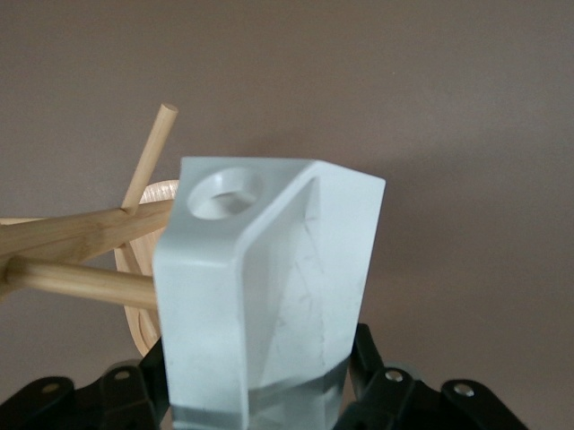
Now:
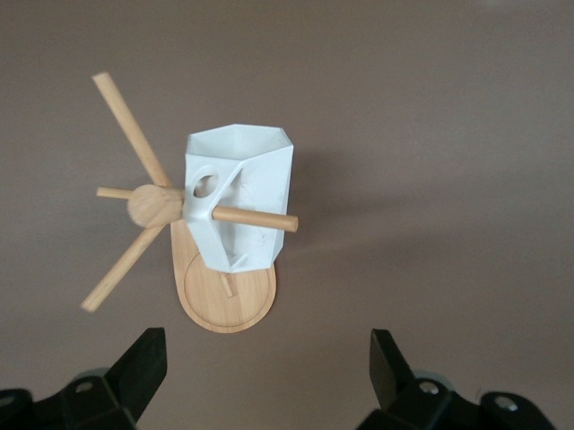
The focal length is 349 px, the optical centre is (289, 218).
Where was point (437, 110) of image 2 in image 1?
[457, 74]
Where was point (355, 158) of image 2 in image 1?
[352, 144]
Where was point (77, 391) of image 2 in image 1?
on the gripper
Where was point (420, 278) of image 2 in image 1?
[444, 293]
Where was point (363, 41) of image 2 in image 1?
out of view
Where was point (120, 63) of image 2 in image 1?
[26, 33]
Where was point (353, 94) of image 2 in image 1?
[345, 59]
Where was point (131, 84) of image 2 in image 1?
[45, 63]
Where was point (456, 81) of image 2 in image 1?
[481, 34]
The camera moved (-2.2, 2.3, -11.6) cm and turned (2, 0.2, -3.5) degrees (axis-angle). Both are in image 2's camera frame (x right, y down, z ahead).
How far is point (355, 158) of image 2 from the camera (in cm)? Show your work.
Same point in image 1: (352, 144)
Lens distortion: small
Without the rotation = (352, 144) rotated by (-2, -0.2, 3.5) degrees = (354, 161)
Disparity in y = 161 - 158 = 3 px, too small to triangulate
Depth: about 49.1 cm
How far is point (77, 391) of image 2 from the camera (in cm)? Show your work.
Same point in image 1: it moves with the camera, so can't triangulate
Depth: about 10.2 cm
